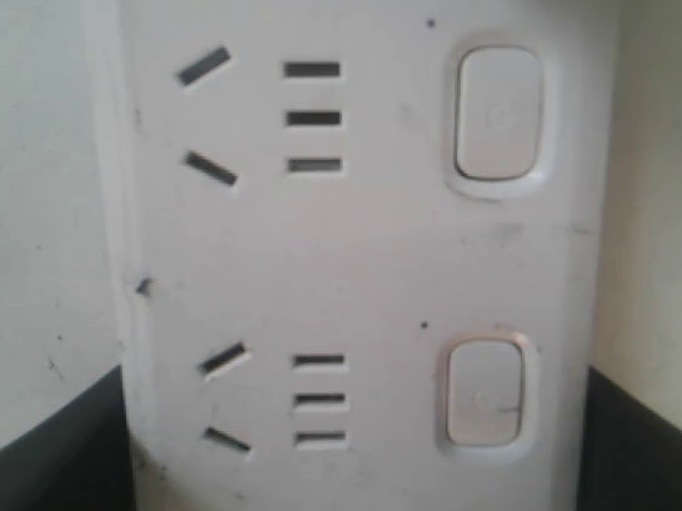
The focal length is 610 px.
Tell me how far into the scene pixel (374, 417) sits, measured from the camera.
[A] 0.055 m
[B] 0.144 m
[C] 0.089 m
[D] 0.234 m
C
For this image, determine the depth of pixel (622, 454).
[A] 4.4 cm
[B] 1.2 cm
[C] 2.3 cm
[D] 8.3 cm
D
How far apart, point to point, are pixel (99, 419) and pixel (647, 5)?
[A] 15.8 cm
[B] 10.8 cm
B
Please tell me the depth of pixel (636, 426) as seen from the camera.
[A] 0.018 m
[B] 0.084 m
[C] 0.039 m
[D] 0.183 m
B
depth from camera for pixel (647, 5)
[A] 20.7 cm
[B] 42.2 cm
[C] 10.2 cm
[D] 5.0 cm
C
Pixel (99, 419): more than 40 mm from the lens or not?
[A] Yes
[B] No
A
